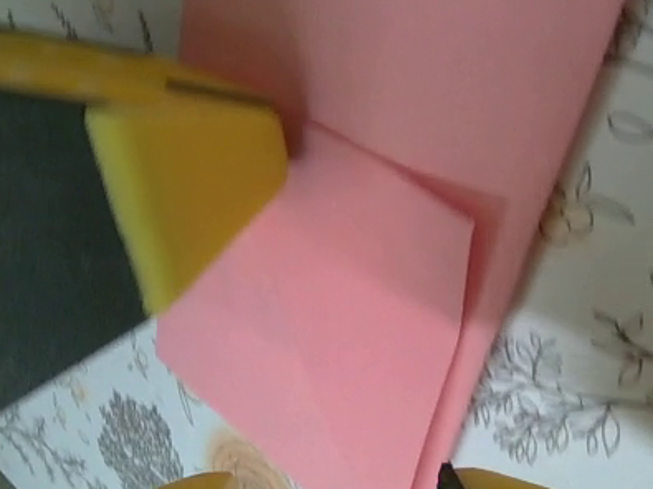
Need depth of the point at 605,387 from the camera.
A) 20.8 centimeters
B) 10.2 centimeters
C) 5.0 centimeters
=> B
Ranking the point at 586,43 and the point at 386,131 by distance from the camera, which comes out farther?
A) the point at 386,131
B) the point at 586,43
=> A
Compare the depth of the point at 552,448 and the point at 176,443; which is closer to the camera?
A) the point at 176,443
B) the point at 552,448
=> B
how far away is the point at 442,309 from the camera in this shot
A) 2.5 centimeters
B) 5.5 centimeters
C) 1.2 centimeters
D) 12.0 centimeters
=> D
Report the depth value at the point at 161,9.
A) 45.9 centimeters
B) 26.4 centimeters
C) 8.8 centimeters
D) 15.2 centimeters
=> D
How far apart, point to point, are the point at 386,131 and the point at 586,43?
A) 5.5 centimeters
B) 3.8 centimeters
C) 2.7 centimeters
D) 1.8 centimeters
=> B
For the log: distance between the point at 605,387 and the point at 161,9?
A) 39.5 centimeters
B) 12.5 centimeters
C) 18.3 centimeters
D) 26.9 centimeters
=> B
